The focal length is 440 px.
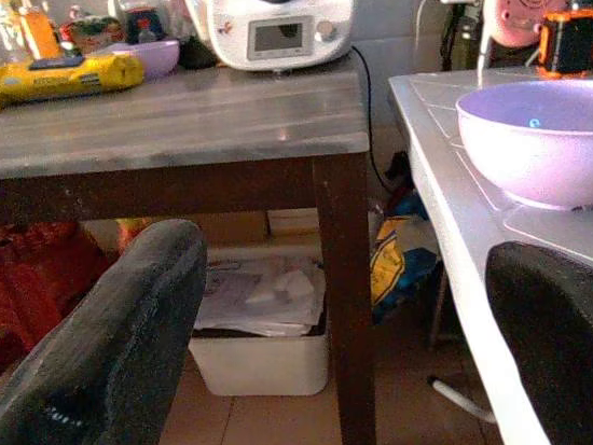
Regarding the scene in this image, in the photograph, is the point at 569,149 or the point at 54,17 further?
the point at 54,17

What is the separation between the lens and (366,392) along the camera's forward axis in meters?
0.700

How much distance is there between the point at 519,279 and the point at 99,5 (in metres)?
1.231

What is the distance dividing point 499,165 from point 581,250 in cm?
7.2

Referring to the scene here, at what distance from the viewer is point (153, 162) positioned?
0.490 m

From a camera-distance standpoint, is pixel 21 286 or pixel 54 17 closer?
pixel 21 286

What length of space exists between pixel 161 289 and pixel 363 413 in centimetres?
73.5

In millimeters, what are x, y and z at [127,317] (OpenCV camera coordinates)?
(-25, 14, 67)

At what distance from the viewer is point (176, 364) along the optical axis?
0.275 ft

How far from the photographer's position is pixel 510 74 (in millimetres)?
649

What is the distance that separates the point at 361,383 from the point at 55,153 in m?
0.538

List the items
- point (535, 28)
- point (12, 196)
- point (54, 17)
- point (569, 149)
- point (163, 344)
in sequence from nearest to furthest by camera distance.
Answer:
point (163, 344) < point (569, 149) < point (12, 196) < point (535, 28) < point (54, 17)

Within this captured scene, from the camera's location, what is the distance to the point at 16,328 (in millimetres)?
841

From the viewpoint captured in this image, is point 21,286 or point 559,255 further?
point 21,286

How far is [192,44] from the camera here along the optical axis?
0.982m

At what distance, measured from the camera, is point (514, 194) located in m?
0.282

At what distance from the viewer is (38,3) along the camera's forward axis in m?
1.054

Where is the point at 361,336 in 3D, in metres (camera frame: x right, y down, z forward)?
(0.095, 0.166, 0.632)

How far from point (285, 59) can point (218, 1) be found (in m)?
0.186

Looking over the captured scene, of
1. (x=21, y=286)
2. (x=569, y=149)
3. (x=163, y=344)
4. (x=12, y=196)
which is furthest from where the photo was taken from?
(x=21, y=286)

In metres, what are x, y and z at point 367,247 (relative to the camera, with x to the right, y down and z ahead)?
(0.089, 0.031, 0.547)

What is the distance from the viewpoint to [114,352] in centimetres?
6.2
